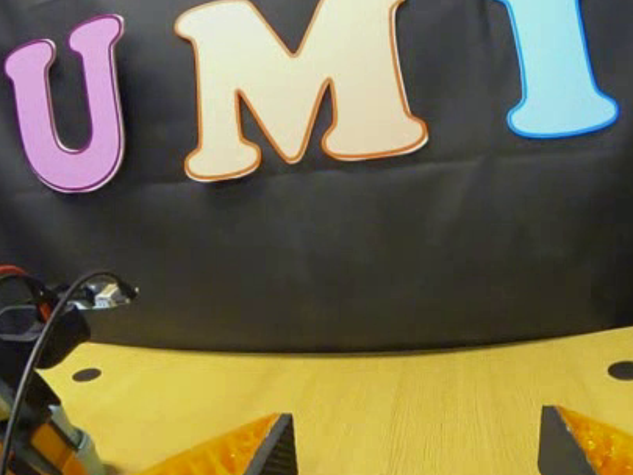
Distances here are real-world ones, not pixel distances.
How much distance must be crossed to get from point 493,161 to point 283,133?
303 mm

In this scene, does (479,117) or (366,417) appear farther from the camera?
(479,117)

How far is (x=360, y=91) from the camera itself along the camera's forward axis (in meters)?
0.686

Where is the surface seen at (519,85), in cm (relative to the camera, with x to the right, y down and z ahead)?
(28.8, -25.0, 65.4)

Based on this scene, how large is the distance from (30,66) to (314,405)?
0.780 metres

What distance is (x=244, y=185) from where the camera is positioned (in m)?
0.731

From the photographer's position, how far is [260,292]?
77.7cm

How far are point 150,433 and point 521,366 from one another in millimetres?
523

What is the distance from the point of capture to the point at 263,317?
2.595 ft

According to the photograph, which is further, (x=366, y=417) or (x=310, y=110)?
(x=310, y=110)

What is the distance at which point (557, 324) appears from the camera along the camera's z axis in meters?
0.720

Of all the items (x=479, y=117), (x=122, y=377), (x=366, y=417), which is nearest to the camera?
(x=366, y=417)

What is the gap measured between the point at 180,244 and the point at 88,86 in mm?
325

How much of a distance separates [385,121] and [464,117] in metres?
0.114

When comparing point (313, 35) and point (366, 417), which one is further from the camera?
point (313, 35)

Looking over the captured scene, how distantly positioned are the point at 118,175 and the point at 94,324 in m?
0.321

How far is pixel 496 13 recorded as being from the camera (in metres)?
0.645

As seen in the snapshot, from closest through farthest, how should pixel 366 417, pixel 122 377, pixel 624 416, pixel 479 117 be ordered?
pixel 624 416 → pixel 366 417 → pixel 479 117 → pixel 122 377

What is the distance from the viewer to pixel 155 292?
2.658ft

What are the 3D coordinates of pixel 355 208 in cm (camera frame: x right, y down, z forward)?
(5.5, -4.6, 71.6)

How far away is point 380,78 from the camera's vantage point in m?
0.680

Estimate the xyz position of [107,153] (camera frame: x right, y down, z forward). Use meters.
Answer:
(-0.337, -0.140, 0.739)

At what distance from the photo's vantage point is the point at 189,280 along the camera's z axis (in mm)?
791
